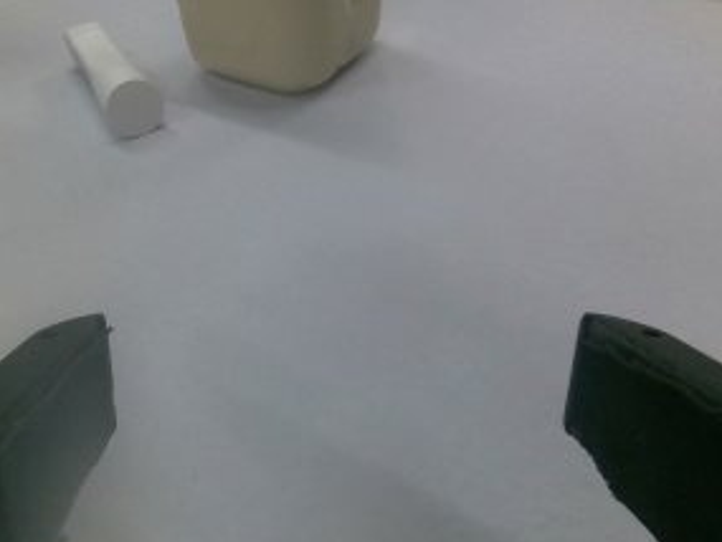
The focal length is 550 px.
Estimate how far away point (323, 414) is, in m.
0.158
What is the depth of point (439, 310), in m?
0.178
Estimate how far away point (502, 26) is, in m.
0.294
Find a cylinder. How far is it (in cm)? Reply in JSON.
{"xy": [112, 79], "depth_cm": 24.1}
